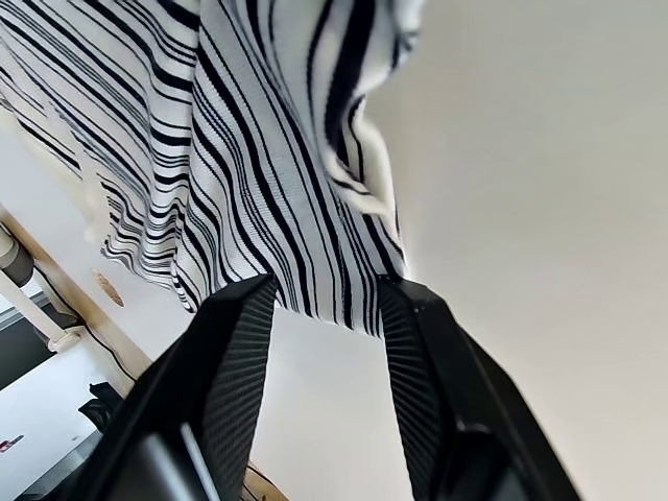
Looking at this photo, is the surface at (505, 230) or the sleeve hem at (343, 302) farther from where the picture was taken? sleeve hem at (343, 302)
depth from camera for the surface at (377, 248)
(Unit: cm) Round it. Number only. 10
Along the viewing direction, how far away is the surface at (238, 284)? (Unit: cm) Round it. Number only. 8
